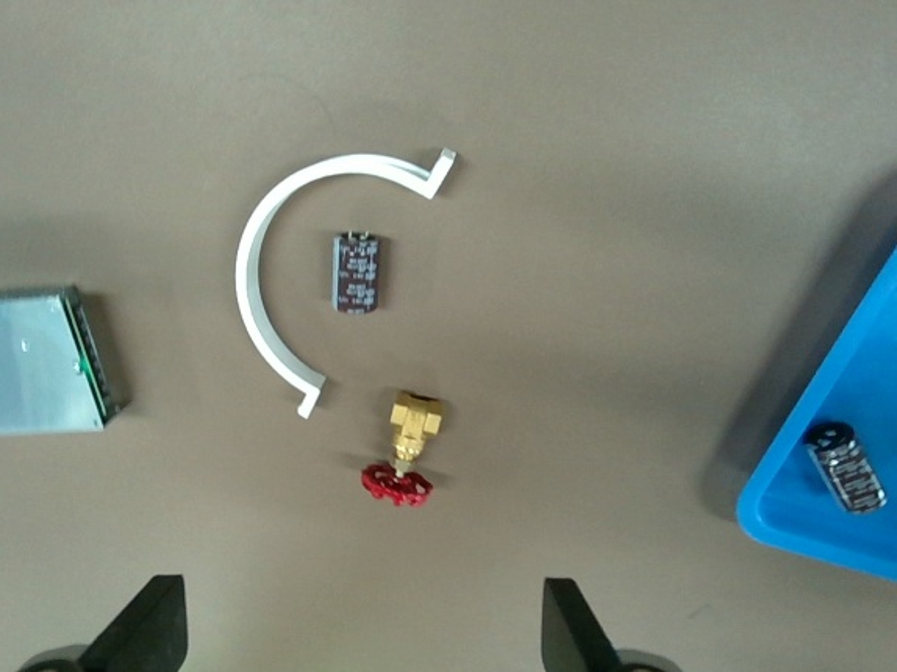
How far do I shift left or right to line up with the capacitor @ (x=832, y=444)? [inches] right: 11.5 in
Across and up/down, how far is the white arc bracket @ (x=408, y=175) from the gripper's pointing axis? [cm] right: 1.4 cm and up: 16.4 cm
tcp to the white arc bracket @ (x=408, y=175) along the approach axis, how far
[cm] 20.0 cm
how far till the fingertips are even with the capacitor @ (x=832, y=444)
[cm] 23.3 cm
